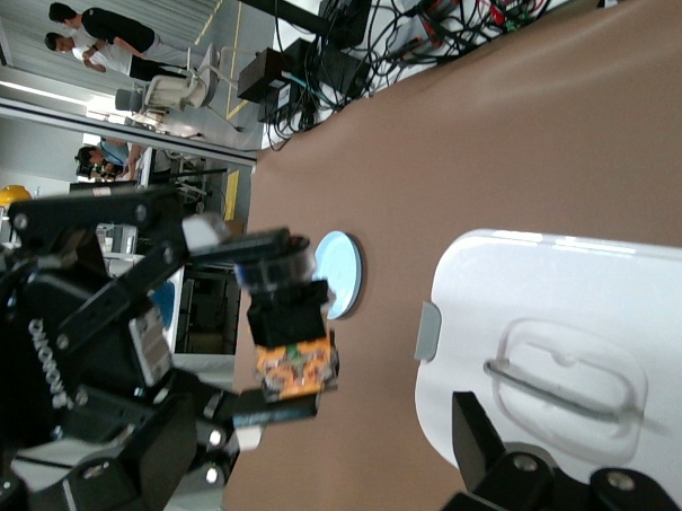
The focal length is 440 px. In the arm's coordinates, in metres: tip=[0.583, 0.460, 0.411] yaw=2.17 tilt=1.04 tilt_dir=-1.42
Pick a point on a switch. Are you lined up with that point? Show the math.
Switch: at (291, 347)
Where the gripper would land if it went straight down: (645, 376)
Gap right in the image ≈ -0.001 m
Gap up in the image ≈ 0.019 m
Image right, in the arm's axes = (cos(yaw), sin(yaw)) = (cos(2.17), sin(2.17)) = (-0.564, 0.826)
Image up, in the arm's axes = (-sin(yaw), cos(yaw)) = (-0.826, -0.564)
Move = gap right × image right + gap up × image up = -0.001 × (-0.564, 0.826) + 0.019 × (-0.826, -0.564) = (-0.015, -0.012) m
New position = tip + move = (0.583, 0.460) + (-0.015, -0.012) = (0.568, 0.448) m
Length of the move = √((-0.015)² + (-0.012)²) = 0.019 m
Lined up (within 0.02 m)? 0.019 < 0.02, so yes
